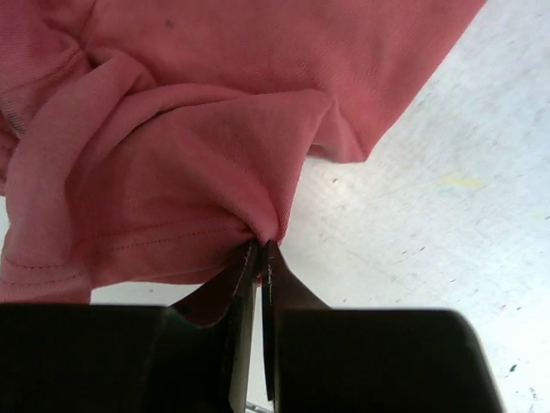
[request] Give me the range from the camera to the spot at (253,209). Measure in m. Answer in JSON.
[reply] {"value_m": 0.137}
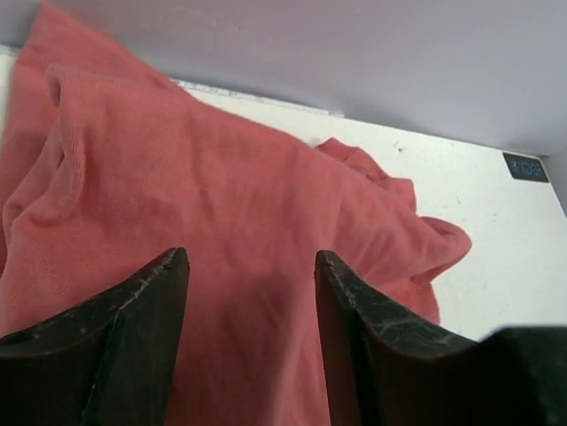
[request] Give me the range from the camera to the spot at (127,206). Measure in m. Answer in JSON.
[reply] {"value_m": 0.152}
